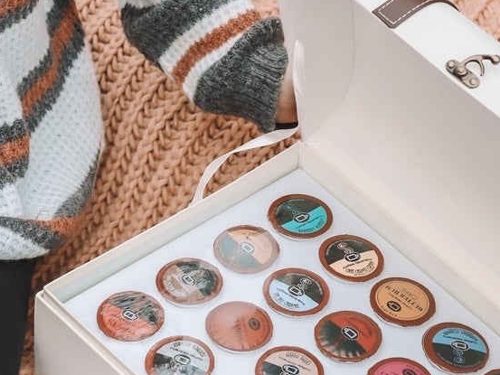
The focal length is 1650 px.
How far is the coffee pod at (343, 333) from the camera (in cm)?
158.3
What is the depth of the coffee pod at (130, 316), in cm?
157.0
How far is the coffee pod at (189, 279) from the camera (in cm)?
160.9
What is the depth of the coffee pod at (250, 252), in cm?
164.7
